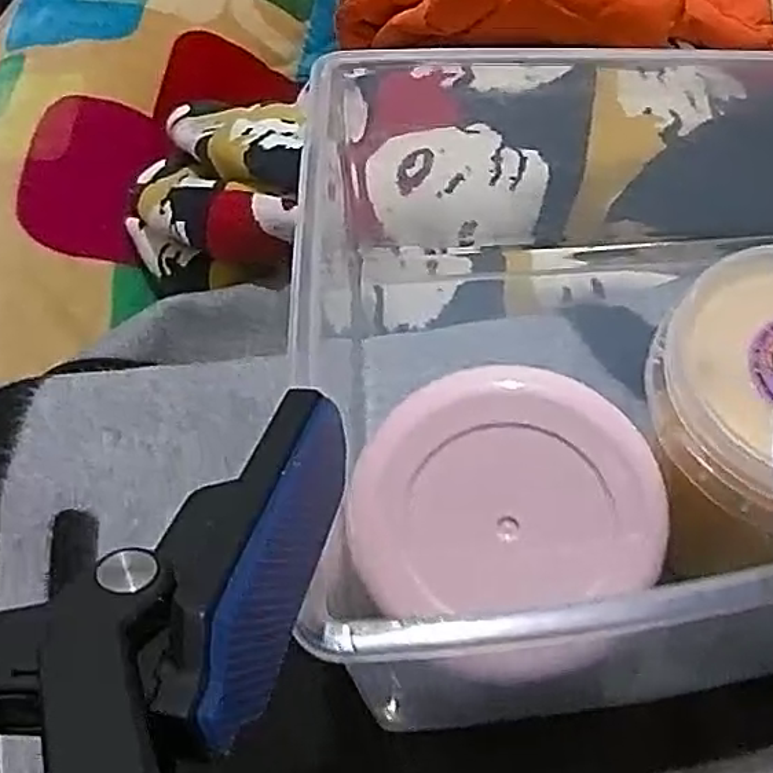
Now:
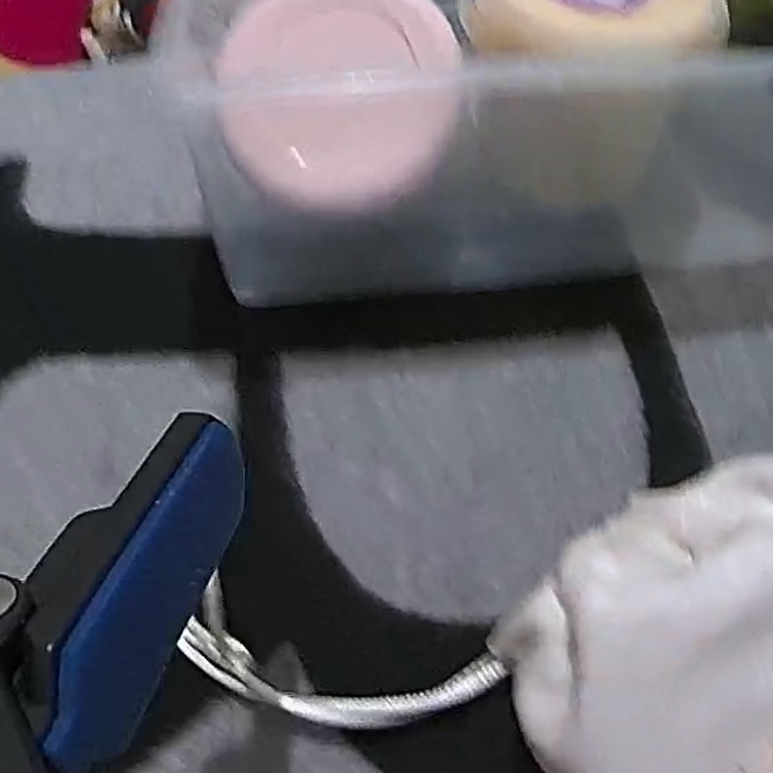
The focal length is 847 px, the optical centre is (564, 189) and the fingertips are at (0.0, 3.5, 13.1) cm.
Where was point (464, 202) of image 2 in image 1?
[657, 640]
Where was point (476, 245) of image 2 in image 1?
[663, 665]
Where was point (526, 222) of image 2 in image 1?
[728, 638]
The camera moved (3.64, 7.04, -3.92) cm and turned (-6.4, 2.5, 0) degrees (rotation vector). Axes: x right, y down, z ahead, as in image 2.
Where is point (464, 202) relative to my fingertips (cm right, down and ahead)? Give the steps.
Match in image 1: (657, 640)
Lens distortion: too large to triangulate
Estimated depth: about 19.2 cm
Right of the camera = (x - centre x) * depth / focal length = (464 - 564) * 19.2 / 847 = -2.3 cm
Down from the camera = (y - centre y) * depth / focal length = (202 - 189) * 19.2 / 847 = 0.3 cm
Offset = (right, down, depth) - fingertips = (-2.3, 0.3, 19.2) - (0.0, 3.5, 13.1) = (-2.3, -3.2, 6.1) cm
Is that point where the fingertips would close? no
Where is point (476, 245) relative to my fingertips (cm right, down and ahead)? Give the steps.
Match in image 1: (663, 665)
Lens distortion: too large to triangulate
Estimated depth: about 20.5 cm
Right of the camera = (x - centre x) * depth / focal length = (476 - 564) * 20.5 / 847 = -2.1 cm
Down from the camera = (y - centre y) * depth / focal length = (245 - 189) * 20.5 / 847 = 1.4 cm
Offset = (right, down, depth) - fingertips = (-2.1, 1.4, 20.5) - (0.0, 3.5, 13.1) = (-2.1, -2.1, 7.4) cm
Is that point where the fingertips would close? no
